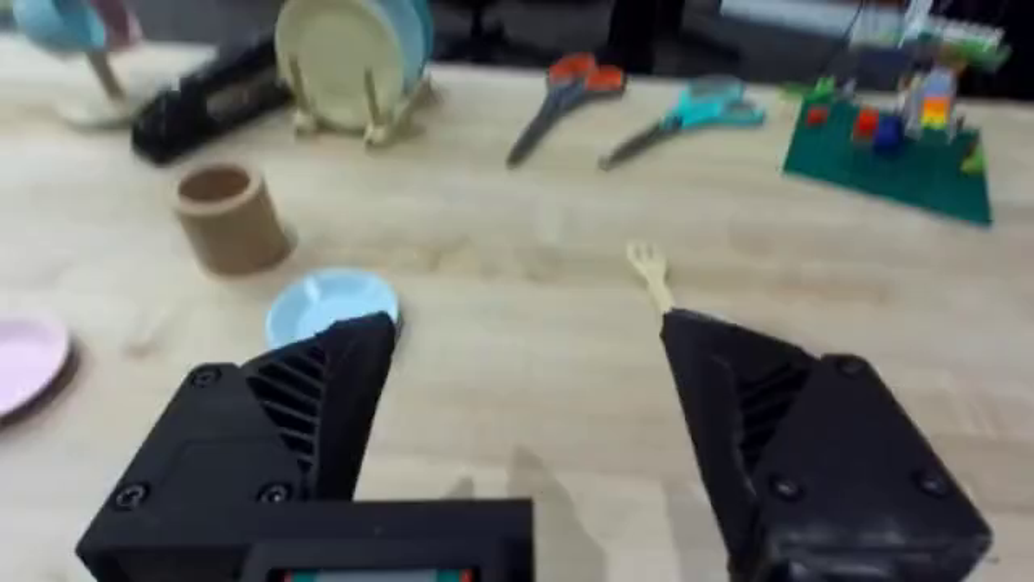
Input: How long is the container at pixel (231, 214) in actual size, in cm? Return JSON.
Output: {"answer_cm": 8}
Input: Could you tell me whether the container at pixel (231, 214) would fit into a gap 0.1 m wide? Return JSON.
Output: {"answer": true}
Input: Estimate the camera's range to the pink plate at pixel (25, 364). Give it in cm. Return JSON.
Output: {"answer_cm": 34}
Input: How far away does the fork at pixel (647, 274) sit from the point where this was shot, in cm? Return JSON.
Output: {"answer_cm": 41}
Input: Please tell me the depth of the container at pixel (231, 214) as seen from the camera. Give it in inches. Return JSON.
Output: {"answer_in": 14}
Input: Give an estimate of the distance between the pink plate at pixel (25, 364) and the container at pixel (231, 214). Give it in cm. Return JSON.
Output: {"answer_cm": 14}
